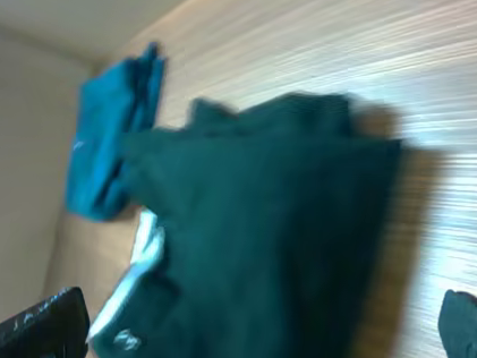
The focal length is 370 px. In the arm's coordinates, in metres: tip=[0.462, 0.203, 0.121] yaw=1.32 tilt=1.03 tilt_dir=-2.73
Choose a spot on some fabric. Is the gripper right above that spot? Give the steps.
Fabric: at (261, 182)
Going straight down, the gripper lands at: (459, 300)
Offset right in the image ≈ -0.075 m
Offset up in the image ≈ 0.062 m
Image right, in the arm's axes = (cos(yaw), sin(yaw)) = (cos(1.32), sin(1.32)) = (0.248, 0.969)
Image up, in the arm's axes = (-sin(yaw), cos(yaw)) = (-0.969, 0.248)
Move = offset right * image right + offset up * image up = -0.075 * (0.248, 0.969) + 0.062 * (-0.969, 0.248) = (-0.079, -0.057) m
New position = tip + move = (0.462, 0.203) + (-0.079, -0.057) = (0.383, 0.146) m
Distance to move = sqrt((-0.079)^2 + (-0.057)^2) = 0.097 m
Lined up (within 0.02 m)? 0.097 >= 0.02, so no
